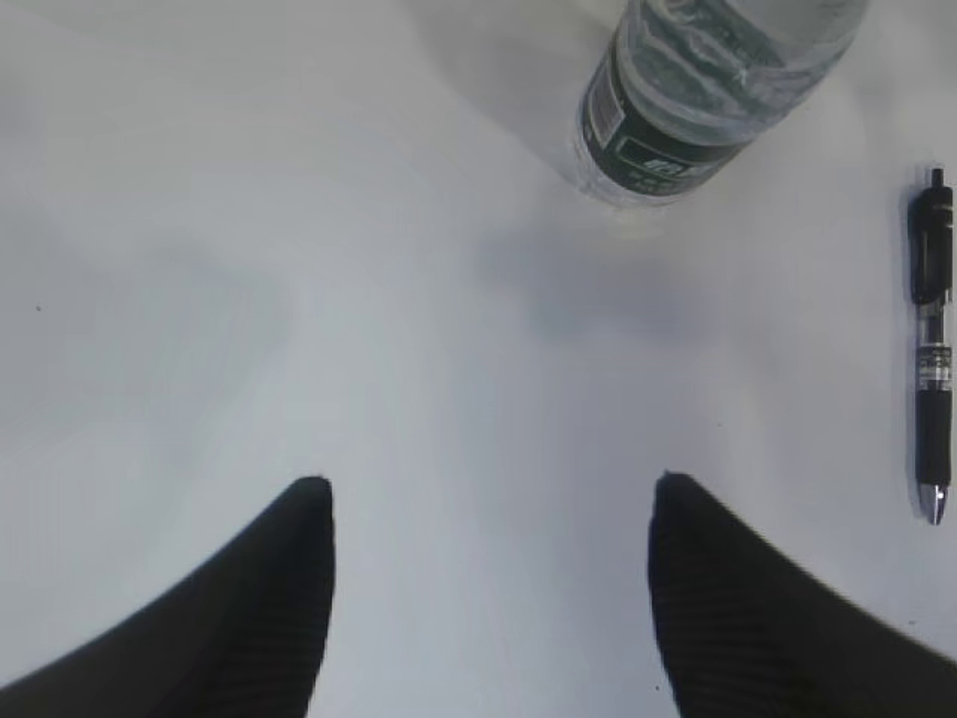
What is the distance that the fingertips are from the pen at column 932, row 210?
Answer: 10.3 in
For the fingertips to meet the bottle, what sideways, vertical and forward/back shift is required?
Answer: right 2.1 in / up 2.6 in / forward 4.0 in
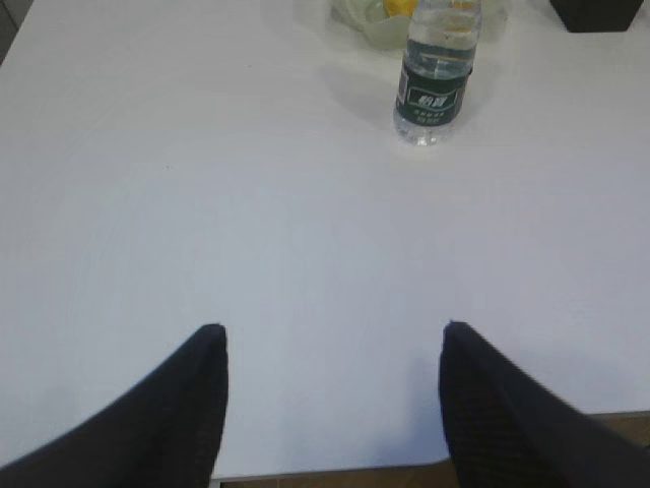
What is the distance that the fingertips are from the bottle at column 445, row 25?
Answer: 12.8 in
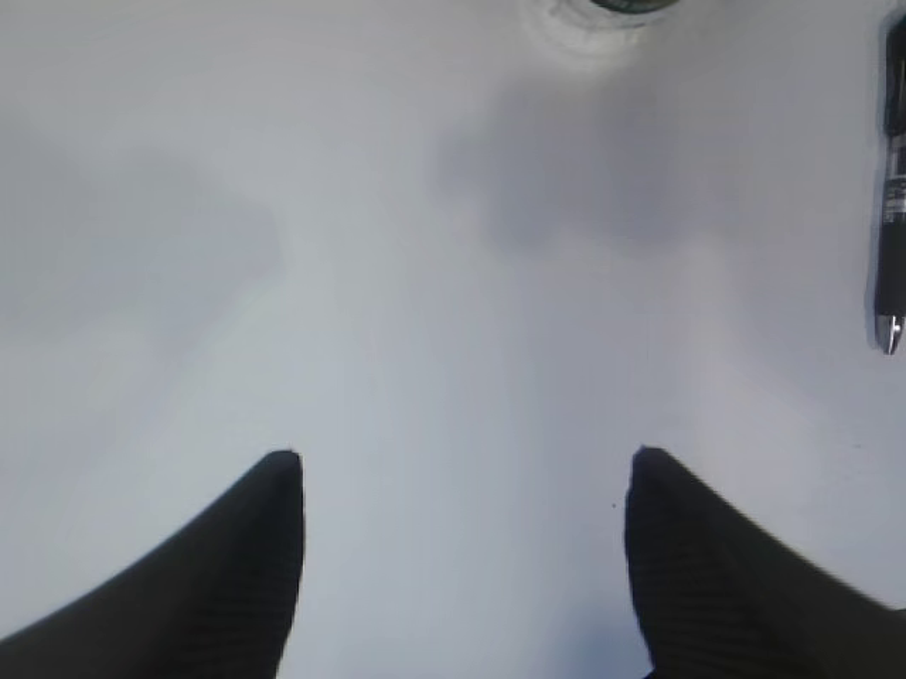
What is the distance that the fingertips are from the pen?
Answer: 9.7 in
